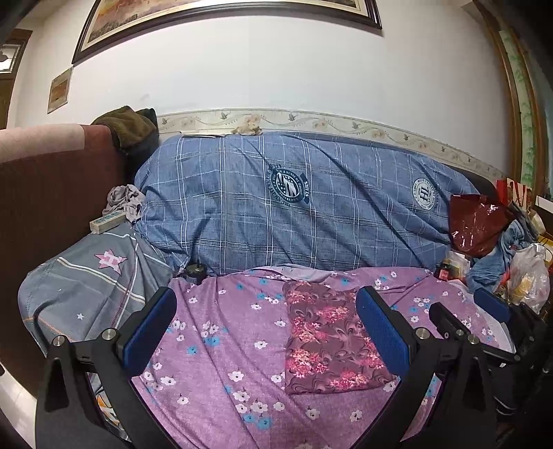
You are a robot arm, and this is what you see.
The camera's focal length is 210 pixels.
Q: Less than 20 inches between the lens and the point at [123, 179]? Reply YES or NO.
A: NO
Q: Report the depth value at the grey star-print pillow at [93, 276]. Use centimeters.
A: 37.5 centimeters
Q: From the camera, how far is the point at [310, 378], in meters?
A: 0.281 meters
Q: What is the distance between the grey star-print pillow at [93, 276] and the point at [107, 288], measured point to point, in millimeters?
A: 51 millimeters
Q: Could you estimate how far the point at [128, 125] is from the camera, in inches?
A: 26.1 inches
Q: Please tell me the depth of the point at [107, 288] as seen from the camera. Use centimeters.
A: 37.8 centimeters
